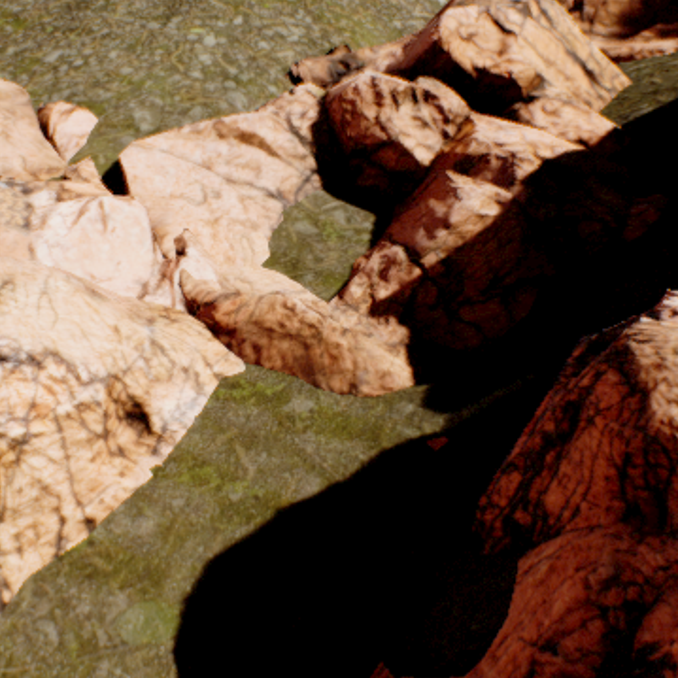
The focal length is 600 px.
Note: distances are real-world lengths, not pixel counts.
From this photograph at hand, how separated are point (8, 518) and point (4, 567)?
119 centimetres

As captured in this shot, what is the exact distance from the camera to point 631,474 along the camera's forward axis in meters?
8.68

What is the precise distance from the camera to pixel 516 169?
21638mm

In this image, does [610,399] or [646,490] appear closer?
[646,490]

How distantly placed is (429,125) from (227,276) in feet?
35.5

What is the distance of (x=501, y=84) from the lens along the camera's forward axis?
85.0 ft

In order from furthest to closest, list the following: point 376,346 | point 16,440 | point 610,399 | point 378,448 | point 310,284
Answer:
point 310,284, point 376,346, point 378,448, point 16,440, point 610,399

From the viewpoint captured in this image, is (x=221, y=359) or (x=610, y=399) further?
(x=221, y=359)

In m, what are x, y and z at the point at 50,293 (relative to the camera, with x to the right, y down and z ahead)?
(-7.73, -1.21, 15.21)

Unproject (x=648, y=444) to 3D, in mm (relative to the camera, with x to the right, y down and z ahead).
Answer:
(3924, 1323, 8516)

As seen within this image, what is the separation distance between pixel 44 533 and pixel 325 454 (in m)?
7.39

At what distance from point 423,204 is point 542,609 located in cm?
1657

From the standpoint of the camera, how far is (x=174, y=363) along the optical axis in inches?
700

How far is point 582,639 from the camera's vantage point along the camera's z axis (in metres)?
7.75

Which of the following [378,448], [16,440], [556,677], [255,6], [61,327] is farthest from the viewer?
[255,6]

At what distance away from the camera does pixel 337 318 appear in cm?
2007

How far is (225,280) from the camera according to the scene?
21277 millimetres

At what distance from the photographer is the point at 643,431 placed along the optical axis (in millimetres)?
8621

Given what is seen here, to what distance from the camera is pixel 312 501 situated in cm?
1573

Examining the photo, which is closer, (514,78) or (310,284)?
(310,284)

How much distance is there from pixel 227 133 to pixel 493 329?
14.6 metres

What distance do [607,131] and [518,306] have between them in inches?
423

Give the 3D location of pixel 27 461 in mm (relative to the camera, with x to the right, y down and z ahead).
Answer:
(-7350, 2869, 13616)
